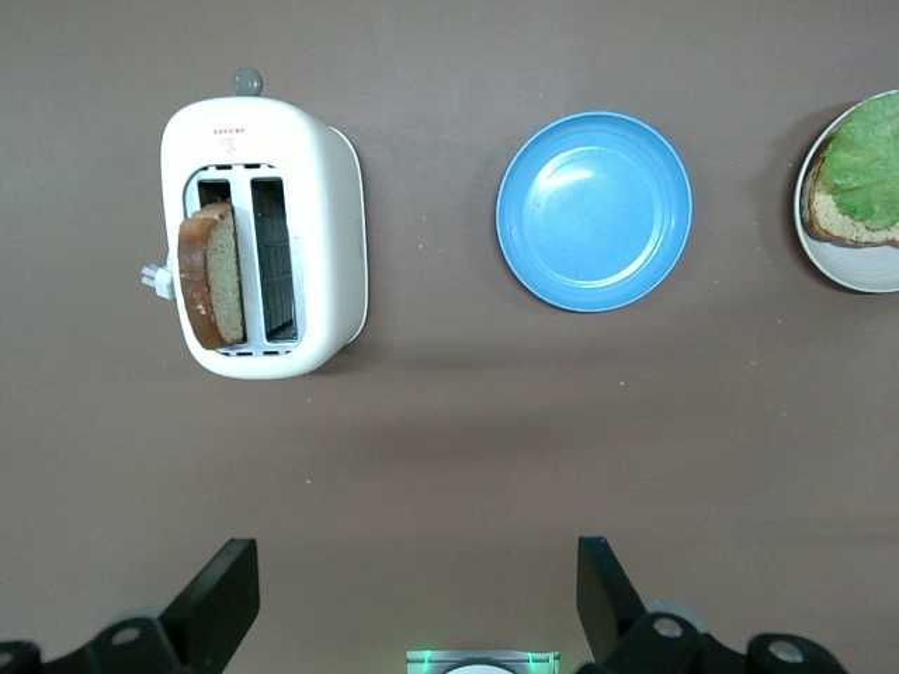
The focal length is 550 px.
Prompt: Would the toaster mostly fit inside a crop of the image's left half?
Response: yes

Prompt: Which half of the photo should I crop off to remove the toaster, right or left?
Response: left

